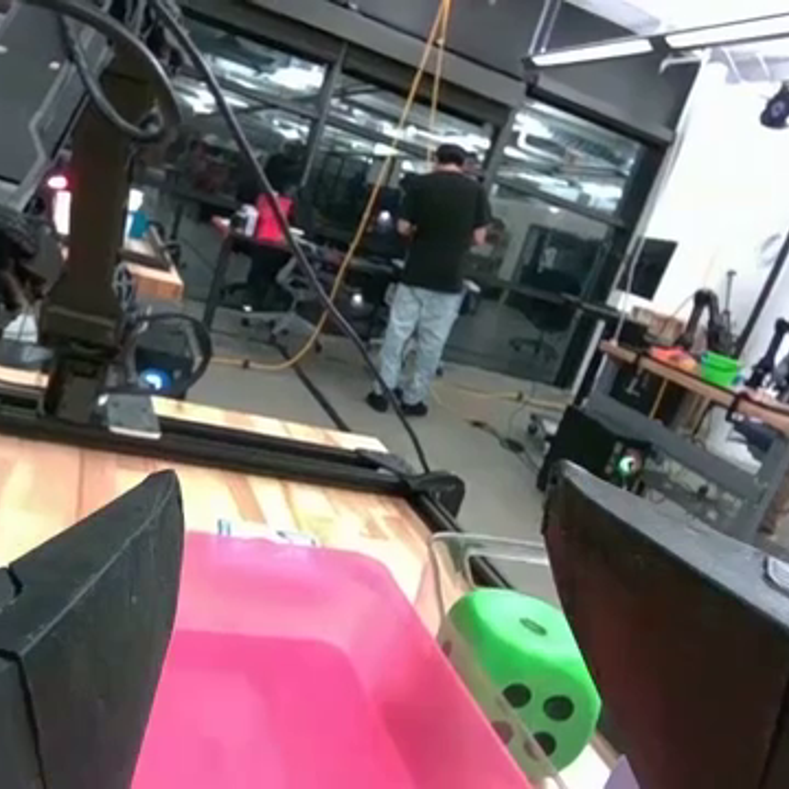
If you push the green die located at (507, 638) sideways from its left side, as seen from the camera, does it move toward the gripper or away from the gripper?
away from the gripper
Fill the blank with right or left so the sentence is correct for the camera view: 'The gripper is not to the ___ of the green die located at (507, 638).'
right
